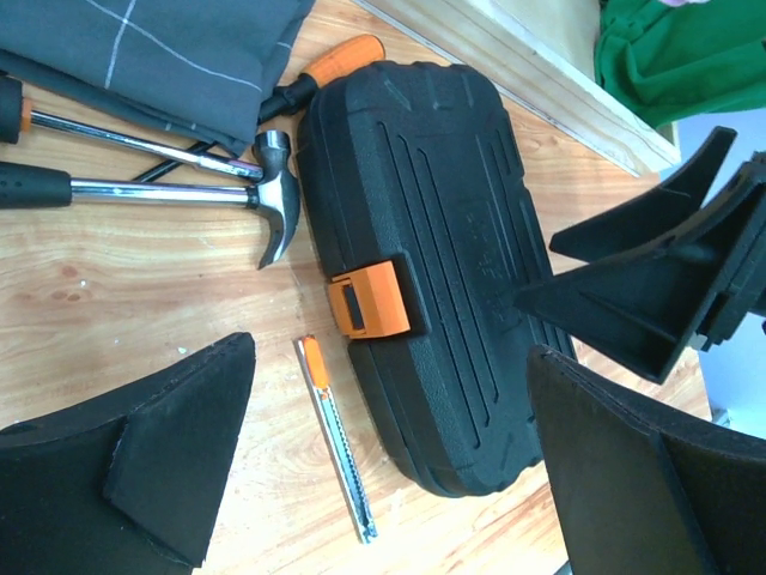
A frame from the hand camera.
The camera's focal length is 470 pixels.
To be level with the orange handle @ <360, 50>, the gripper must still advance 21.8 centimetres.
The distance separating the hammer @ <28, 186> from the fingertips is 15.6 centimetres.
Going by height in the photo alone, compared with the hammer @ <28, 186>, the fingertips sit lower.
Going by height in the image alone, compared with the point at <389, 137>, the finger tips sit lower.
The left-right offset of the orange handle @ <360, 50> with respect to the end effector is 2.3 centimetres to the left.
